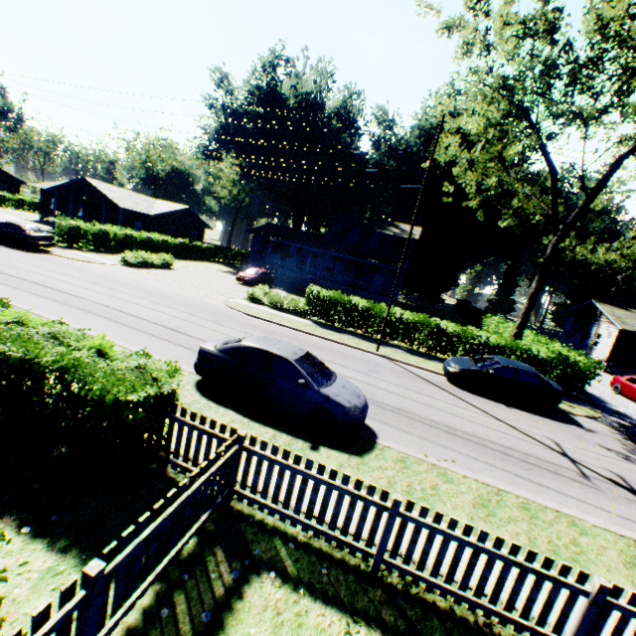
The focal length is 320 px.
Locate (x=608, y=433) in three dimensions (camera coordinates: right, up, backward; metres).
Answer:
(12.11, -4.82, -13.25)

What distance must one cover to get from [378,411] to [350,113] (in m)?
63.1

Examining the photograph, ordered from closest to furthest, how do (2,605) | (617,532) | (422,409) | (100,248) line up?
1. (2,605)
2. (617,532)
3. (422,409)
4. (100,248)

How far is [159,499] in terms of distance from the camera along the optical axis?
199 inches

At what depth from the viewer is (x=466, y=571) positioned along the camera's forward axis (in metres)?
4.36

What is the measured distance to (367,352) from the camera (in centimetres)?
1694

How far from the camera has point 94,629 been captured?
112 inches

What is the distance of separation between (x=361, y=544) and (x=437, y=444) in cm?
477

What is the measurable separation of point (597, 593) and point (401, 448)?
4401mm

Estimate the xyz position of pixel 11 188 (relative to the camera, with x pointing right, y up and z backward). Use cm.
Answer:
(-5646, 2388, -5856)

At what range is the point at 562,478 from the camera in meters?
8.74

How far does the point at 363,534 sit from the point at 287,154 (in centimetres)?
5445

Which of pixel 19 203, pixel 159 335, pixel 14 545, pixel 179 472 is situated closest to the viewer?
pixel 14 545

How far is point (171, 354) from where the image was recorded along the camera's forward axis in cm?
1067

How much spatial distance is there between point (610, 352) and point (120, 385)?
39.6 m

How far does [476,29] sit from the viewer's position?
13.4 meters

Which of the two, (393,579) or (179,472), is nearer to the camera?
(393,579)

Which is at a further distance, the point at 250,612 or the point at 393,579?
the point at 393,579

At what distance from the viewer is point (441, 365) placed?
17.6 m

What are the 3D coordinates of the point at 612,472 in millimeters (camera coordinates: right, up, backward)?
(9099, -4772, -9820)

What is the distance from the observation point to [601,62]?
12.7 m

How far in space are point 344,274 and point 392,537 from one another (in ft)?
117

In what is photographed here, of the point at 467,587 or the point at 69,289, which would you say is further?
the point at 69,289
